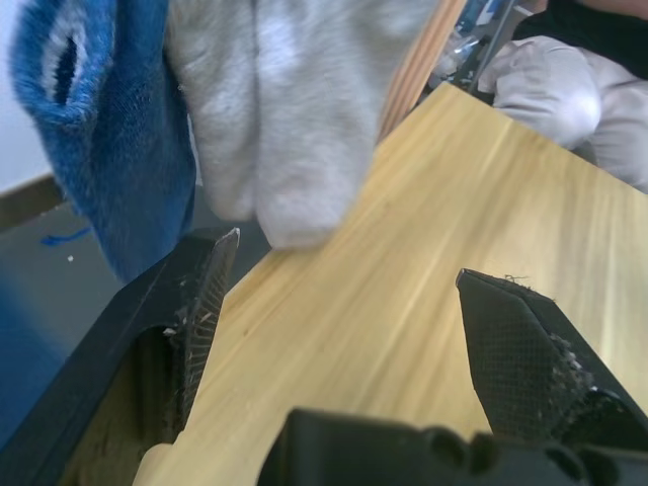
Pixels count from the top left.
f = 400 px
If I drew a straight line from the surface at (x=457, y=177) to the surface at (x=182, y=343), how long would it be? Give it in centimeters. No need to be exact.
35
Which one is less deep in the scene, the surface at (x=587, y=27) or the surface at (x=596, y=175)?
surface at (x=596, y=175)
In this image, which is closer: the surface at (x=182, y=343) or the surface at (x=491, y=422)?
surface at (x=182, y=343)
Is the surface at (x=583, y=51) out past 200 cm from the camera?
Nope
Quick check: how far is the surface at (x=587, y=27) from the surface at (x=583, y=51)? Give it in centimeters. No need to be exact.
5
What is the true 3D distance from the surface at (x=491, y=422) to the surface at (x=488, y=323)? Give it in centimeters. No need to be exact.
2
